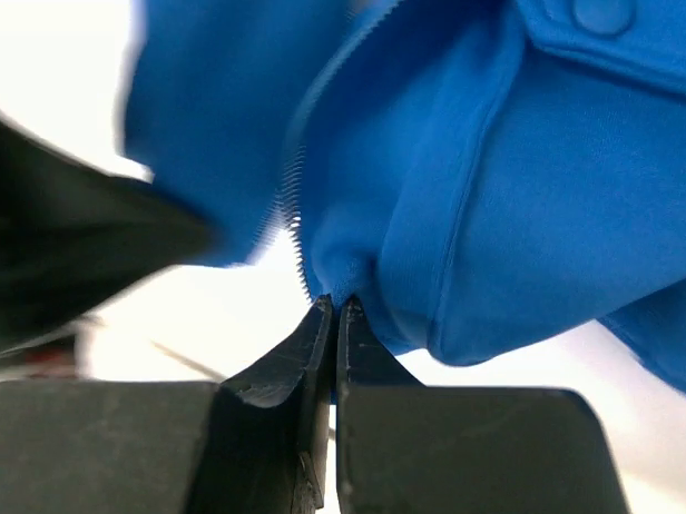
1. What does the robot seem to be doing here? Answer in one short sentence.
It seems to be handling a blue garment by pinching its fabric near the zipper.
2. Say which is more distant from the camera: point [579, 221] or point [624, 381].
point [624, 381]
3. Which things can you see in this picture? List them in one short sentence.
I can see blue fabric with a zipper and a button or snap, a dark gripper, a blurry dark object on the left, and a white surface.
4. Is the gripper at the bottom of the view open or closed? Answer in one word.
Closed
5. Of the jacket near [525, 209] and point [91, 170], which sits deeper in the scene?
point [91, 170]
